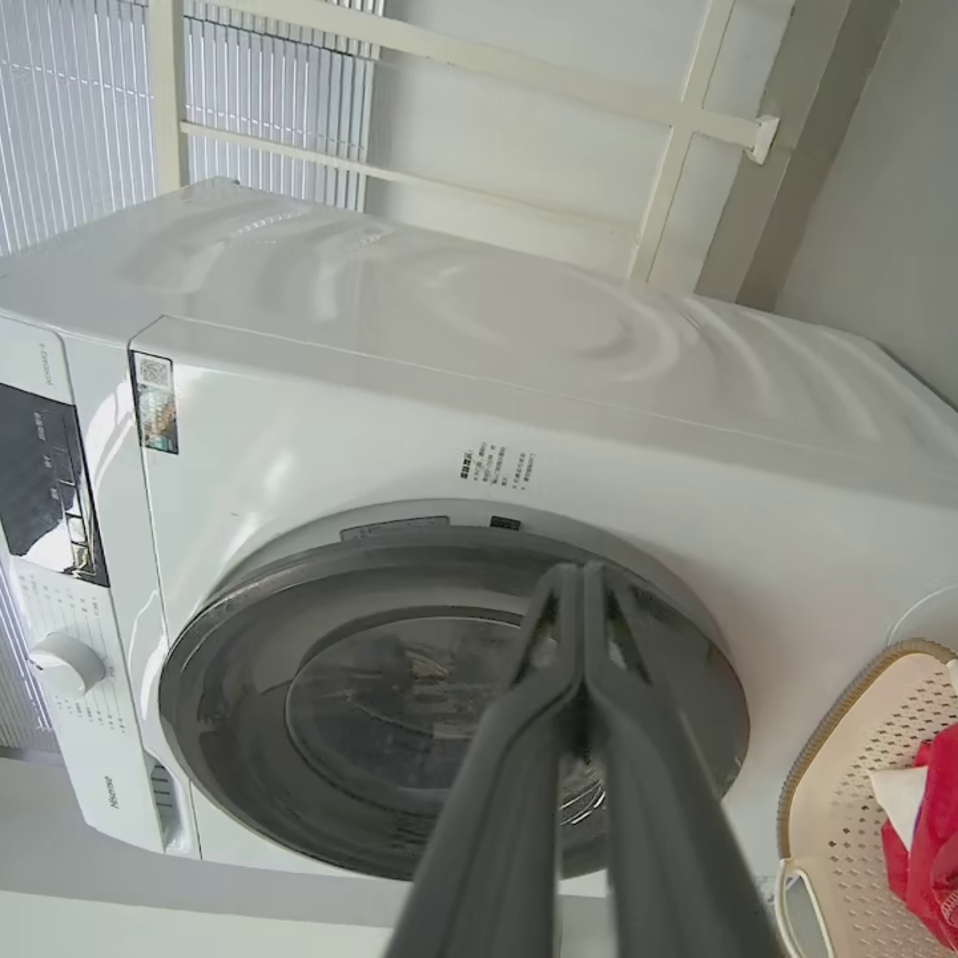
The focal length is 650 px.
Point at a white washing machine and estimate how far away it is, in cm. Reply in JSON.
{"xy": [323, 414], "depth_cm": 40.6}
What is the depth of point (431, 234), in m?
0.732
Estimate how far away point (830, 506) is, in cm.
44.8
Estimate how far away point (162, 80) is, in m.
1.031
